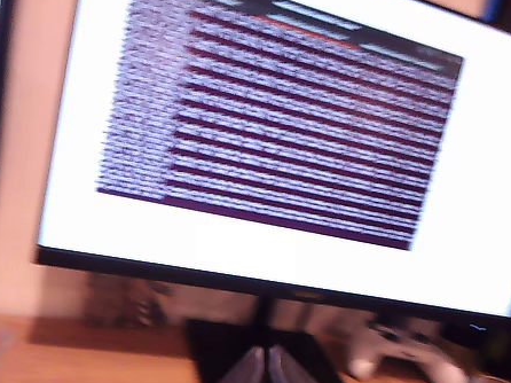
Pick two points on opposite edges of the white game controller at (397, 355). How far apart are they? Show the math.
True size ≈ 14.3 cm
Endpoints: (350, 347), (457, 366)
Size in pixels = sqrt((457 - 350)^2 + (366 - 347)^2) = 109 px
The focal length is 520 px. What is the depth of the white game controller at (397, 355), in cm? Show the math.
Distance from the camera = focal length * true size / size in pixels = 520 * 14.3 / 109 = 68.2 cm
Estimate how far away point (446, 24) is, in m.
0.53
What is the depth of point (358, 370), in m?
0.65
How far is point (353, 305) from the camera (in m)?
0.57
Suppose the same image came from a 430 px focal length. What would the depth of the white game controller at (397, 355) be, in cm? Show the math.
Distance from the camera = focal length * true size / size in pixels = 430 * 14.3 / 109 = 56.4 cm
